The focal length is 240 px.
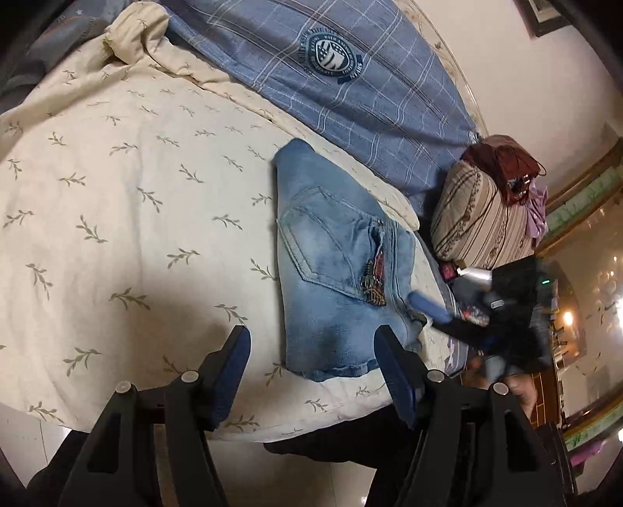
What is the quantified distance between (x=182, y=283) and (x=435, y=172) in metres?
0.772

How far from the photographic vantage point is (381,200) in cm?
49.1

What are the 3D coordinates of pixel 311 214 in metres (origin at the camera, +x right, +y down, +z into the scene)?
(0.001, -0.043, 0.191)

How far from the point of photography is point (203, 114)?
228 millimetres

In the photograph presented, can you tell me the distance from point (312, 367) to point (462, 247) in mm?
684

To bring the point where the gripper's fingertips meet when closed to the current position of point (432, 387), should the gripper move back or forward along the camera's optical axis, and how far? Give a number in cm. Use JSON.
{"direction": "back", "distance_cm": 6.1}

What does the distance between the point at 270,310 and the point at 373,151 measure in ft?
1.652

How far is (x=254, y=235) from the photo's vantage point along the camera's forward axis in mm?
198

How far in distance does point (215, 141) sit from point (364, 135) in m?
0.401

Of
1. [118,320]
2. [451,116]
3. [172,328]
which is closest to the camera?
[118,320]

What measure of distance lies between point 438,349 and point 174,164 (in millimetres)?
513

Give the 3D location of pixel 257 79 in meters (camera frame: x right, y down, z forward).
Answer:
(-0.097, -0.345, 0.331)

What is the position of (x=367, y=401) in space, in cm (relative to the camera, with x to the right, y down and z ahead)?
(6.4, 14.8, 23.1)

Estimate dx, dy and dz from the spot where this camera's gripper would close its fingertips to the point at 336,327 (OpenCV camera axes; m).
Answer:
(0.018, 0.007, 0.031)

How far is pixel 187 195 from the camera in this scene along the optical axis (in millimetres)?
165

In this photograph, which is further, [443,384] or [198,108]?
[198,108]

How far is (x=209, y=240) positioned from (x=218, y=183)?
0.205 feet

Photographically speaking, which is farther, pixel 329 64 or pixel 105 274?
pixel 329 64

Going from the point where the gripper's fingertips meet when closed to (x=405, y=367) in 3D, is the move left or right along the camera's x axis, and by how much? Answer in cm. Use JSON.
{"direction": "right", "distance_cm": 3.8}

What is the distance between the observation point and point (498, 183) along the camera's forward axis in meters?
0.550

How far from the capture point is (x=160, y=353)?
0.109m

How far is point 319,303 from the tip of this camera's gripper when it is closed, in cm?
3.6

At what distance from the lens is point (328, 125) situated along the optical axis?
0.442 m

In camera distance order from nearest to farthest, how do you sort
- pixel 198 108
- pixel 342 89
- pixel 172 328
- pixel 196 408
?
1. pixel 196 408
2. pixel 172 328
3. pixel 198 108
4. pixel 342 89

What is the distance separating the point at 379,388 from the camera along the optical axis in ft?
0.814

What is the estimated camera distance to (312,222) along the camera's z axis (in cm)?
18.8

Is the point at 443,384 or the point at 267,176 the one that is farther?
the point at 267,176
